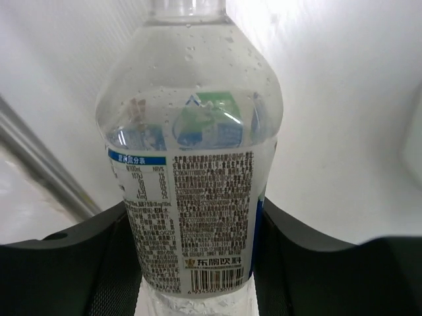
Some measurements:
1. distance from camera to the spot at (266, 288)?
approximately 0.095 meters
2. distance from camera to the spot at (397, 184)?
approximately 0.238 meters
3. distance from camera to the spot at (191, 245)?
approximately 0.083 meters
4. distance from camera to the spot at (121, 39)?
approximately 0.181 meters
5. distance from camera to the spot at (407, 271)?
approximately 0.032 meters
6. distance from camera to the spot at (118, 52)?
approximately 0.184 meters
